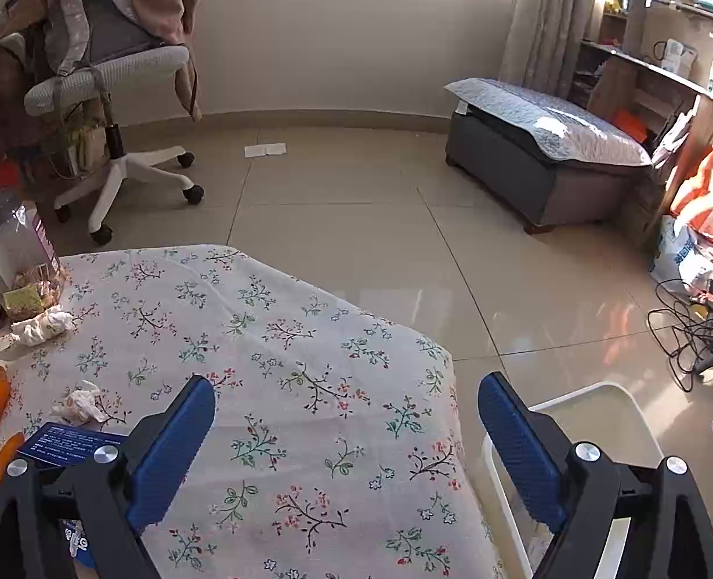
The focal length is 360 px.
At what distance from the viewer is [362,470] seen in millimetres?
254

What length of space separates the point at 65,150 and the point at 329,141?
1209mm

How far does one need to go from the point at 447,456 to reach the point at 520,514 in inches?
12.06

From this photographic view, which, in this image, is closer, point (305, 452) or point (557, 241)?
point (305, 452)

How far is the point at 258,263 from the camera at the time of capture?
1.490ft

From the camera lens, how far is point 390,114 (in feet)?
5.211

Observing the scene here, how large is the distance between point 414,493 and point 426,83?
1.733 meters

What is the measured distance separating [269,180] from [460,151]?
0.721 metres

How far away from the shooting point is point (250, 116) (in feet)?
4.931

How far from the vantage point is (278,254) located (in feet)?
2.855

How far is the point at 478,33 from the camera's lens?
1.318 m

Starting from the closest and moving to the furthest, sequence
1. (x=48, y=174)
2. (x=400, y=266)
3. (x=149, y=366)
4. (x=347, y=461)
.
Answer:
1. (x=347, y=461)
2. (x=149, y=366)
3. (x=400, y=266)
4. (x=48, y=174)

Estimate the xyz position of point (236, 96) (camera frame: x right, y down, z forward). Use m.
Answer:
(-0.559, -0.912, 1.443)

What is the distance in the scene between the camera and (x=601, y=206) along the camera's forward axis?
3.468ft

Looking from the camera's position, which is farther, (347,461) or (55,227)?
(55,227)

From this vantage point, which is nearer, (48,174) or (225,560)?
(225,560)

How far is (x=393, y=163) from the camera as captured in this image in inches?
51.94

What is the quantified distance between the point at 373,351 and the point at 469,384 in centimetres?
36.5

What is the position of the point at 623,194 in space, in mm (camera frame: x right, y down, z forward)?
(1026, -357, 1055)

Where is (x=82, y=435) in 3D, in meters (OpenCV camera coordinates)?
(-0.225, 0.122, 0.213)

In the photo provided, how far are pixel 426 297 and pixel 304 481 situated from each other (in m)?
0.601

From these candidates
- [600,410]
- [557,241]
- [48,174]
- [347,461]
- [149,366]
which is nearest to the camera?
[347,461]

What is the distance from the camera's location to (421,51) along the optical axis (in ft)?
4.546
